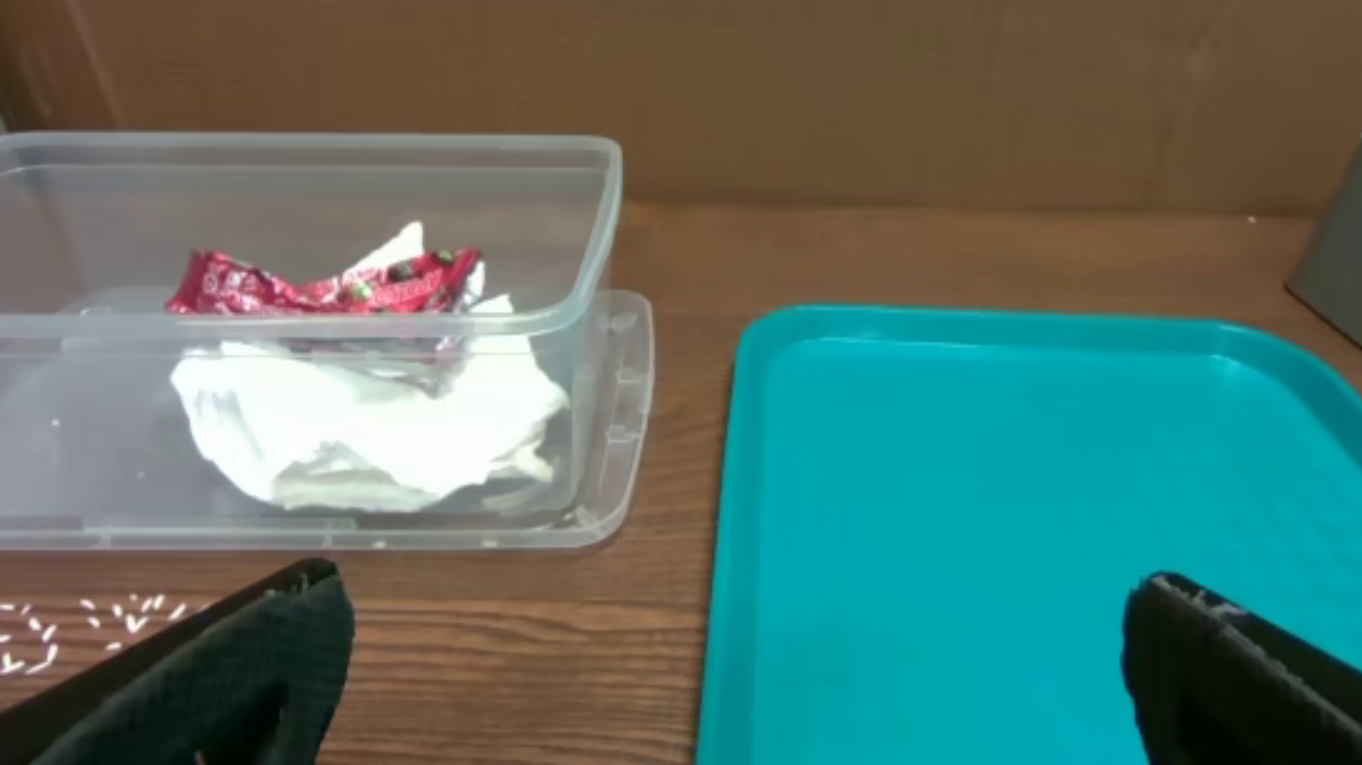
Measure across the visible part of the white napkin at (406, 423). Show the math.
Actual span ≈ 13.5 cm
Edges: (192, 428), (546, 421)
Apparent span = sqrt((546 - 192)^2 + (428 - 421)^2) = 354 px
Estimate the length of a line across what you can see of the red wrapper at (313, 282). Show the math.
Actual span ≈ 12.4 cm
Edges: (183, 282), (466, 282)
Apparent span = 466 - 183 = 283 px
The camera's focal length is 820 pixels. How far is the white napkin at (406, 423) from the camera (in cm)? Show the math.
Depth = focal length * actual span / apparent span = 820 * 13.5 / 354 = 31.3 cm
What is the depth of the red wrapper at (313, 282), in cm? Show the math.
Depth = focal length * actual span / apparent span = 820 * 12.4 / 283 = 35.9 cm
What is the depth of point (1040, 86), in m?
0.568
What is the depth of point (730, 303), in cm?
48.5
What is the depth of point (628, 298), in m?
0.464
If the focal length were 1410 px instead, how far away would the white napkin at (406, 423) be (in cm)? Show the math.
Depth = focal length * actual span / apparent span = 1410 * 13.5 / 354 = 53.8 cm
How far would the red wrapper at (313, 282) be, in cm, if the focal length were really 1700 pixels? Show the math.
Depth = focal length * actual span / apparent span = 1700 * 12.4 / 283 = 74.5 cm
